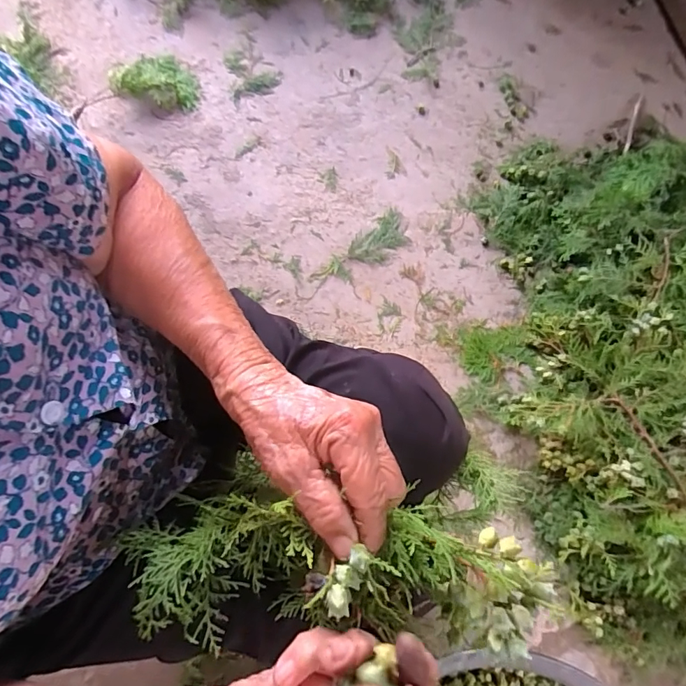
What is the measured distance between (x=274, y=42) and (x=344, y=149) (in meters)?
0.318

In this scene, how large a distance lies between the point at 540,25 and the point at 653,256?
0.715 meters

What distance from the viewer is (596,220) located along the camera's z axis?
74.6 centimetres

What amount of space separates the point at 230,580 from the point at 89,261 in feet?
0.748

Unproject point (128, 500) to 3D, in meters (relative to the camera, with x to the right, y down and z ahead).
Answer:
(-0.150, 0.110, 0.320)

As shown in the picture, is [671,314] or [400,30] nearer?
[671,314]

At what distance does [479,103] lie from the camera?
1.003 meters

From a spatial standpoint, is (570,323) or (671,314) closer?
(671,314)

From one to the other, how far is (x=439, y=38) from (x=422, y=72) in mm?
108

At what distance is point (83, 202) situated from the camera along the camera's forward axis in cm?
26.7

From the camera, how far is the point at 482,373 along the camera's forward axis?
0.824 m

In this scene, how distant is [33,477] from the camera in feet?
0.812

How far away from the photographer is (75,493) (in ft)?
0.895

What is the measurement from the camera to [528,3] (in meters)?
1.098

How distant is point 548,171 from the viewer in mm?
896

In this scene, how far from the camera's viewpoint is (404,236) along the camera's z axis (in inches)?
35.38

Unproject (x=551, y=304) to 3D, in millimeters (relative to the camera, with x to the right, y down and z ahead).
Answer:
(379, -69, 832)

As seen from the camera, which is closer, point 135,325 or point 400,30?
point 135,325

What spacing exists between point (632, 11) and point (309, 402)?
133.8 cm

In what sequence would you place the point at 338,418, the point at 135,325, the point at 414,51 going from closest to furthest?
the point at 338,418
the point at 135,325
the point at 414,51

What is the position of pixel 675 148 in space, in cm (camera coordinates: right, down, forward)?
(63.0, -36.8, 86.6)

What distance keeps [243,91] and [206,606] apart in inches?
39.05

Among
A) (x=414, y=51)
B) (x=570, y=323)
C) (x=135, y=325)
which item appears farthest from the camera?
(x=414, y=51)
